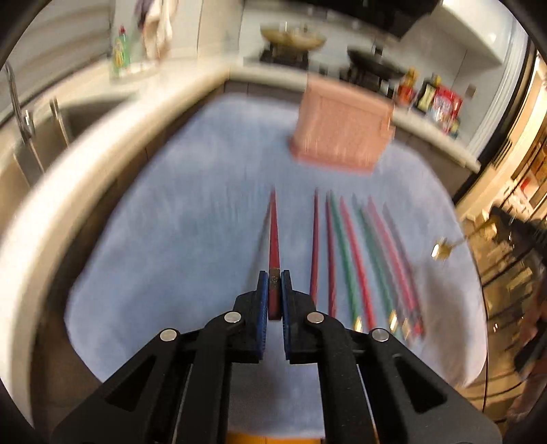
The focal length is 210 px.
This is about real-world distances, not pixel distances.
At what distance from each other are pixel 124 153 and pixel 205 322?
285mm

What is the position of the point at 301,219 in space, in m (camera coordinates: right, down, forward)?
(0.038, -0.004, 0.292)

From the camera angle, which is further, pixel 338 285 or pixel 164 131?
pixel 164 131

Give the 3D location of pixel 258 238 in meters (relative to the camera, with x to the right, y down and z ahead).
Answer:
(-0.019, 0.021, 0.260)

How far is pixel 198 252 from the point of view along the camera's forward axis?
0.23 metres

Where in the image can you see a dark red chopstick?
(274,236)

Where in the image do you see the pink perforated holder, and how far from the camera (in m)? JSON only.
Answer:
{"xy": [342, 133], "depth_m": 0.335}

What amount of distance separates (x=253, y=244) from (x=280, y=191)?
10.2 centimetres

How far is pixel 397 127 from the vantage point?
720mm

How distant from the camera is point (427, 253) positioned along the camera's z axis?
305 mm

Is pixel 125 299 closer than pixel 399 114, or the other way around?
pixel 125 299

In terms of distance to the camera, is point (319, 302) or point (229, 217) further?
point (229, 217)

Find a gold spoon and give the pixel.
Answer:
(444,249)

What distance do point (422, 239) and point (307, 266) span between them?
0.815ft

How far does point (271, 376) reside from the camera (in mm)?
165

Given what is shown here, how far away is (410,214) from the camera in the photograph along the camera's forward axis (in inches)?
14.08

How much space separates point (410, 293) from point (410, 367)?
10.64 inches

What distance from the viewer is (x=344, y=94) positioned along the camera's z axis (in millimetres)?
273

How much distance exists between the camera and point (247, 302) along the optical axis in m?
0.09

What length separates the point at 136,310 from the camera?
0.564 ft
